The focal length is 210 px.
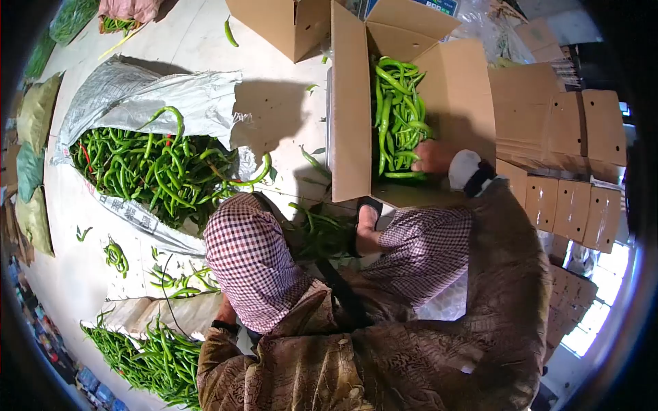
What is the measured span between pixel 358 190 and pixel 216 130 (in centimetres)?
30.3

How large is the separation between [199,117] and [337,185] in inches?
13.00

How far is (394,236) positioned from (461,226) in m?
0.20

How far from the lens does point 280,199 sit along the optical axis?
659mm

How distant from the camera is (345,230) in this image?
2.291 ft

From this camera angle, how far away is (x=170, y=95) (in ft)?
1.17

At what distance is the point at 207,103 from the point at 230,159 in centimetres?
23.7

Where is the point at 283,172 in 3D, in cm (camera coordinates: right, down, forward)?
(-12.0, -6.7, 65.2)

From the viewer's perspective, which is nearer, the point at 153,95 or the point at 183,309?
the point at 153,95

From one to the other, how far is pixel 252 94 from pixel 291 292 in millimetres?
602

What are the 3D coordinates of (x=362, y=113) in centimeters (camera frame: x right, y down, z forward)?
(6.6, -13.1, 32.2)

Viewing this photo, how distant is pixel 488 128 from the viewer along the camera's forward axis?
0.983 ft

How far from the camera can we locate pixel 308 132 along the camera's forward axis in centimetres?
63.9

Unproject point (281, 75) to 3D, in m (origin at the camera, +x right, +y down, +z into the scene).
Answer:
(-0.132, -0.391, 0.609)

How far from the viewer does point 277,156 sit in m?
0.64

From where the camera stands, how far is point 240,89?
62.2cm

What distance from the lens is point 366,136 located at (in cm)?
33.8

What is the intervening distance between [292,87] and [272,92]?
65mm

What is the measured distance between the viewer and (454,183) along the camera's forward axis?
1.003 ft
